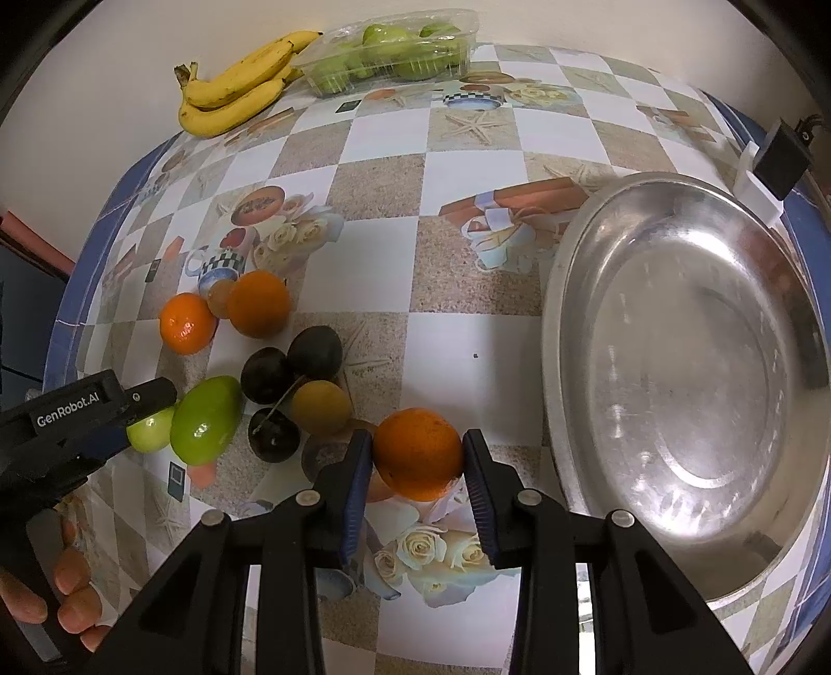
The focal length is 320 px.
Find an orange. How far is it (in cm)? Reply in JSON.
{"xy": [416, 450], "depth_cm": 10.5}
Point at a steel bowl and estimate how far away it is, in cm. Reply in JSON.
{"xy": [685, 362], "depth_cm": 12.1}
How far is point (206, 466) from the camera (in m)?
0.156
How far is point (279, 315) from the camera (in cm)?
15.5
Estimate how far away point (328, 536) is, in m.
0.066
